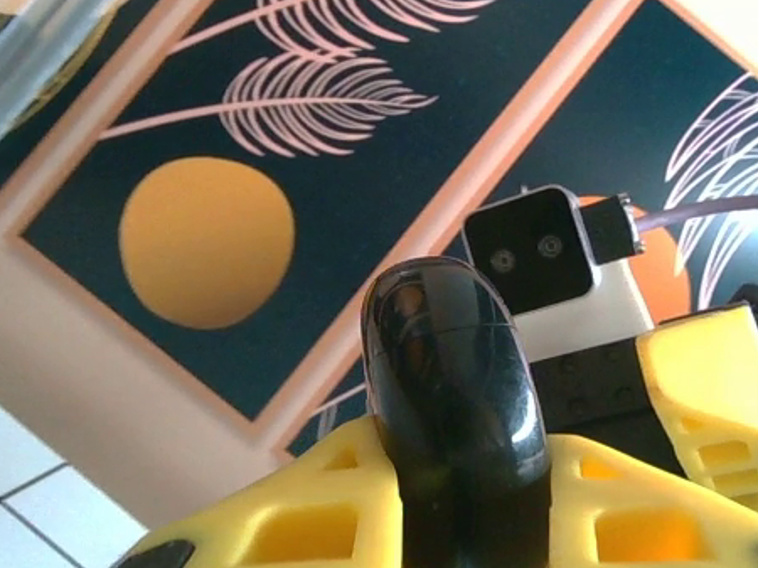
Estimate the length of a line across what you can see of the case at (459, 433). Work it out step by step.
Actual span ≈ 1.9 cm
Edge pixels: (386, 450), (541, 416)
Span in the image = √((541 - 386)² + (450 - 416)²) = 159 px
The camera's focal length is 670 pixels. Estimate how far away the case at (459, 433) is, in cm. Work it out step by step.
Depth = focal length × actual span / span in the image = 670 × 1.9 / 159 = 8.0 cm
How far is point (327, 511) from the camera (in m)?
0.07
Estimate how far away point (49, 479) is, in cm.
56.9
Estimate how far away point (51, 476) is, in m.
0.57
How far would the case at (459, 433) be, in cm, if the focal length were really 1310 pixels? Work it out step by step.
Depth = focal length × actual span / span in the image = 1310 × 1.9 / 159 = 15.7 cm
